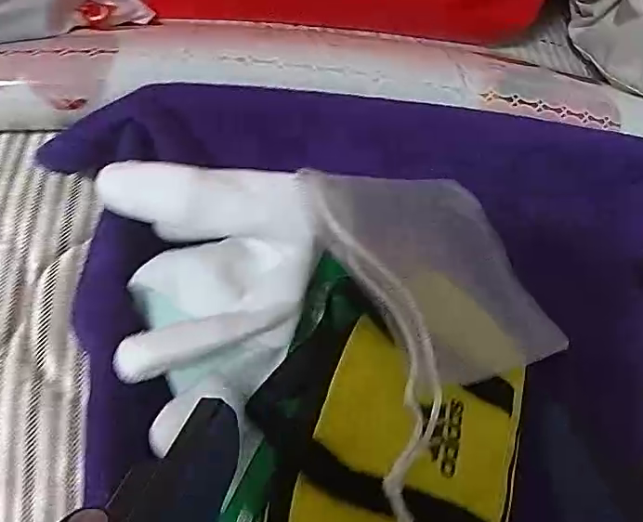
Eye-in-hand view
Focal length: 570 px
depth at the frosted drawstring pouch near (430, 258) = 18.6 centimetres
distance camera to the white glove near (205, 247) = 17.7 centimetres
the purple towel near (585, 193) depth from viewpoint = 25.8 centimetres
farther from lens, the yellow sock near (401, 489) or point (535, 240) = point (535, 240)
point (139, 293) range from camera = 17.8 centimetres
